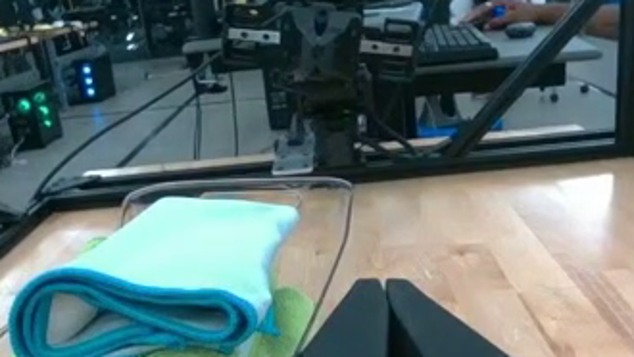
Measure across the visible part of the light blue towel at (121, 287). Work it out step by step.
Real size ≈ 11.4 cm
Opposite edges: (12, 306), (273, 262)
Apparent size = √((273 − 12)² + (306 − 262)²) = 265 px
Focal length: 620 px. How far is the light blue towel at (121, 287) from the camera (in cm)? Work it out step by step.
Depth = focal length × real size / apparent size = 620 × 11.4 / 265 = 26.7 cm
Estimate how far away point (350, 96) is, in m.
0.748
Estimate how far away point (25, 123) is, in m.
4.241
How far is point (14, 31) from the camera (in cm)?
415.0
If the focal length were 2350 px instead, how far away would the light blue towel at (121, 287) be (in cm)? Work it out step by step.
Depth = focal length × real size / apparent size = 2350 × 11.4 / 265 = 101.1 cm
